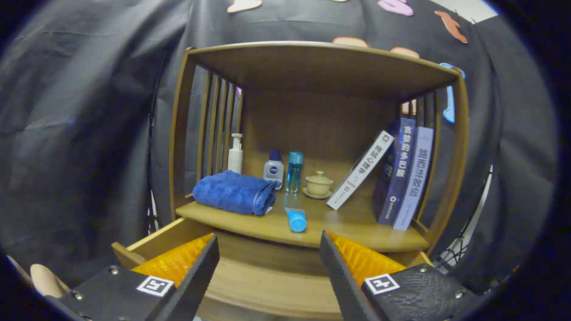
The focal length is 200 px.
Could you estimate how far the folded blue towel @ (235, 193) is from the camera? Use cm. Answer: 39.9 cm
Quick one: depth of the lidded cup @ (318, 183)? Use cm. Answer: 53.9 cm
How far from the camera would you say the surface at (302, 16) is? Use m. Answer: 0.634 m
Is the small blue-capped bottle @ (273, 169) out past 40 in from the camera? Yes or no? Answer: no
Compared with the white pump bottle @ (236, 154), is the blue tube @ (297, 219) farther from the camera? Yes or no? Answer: no
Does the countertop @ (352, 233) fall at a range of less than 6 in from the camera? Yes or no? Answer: no
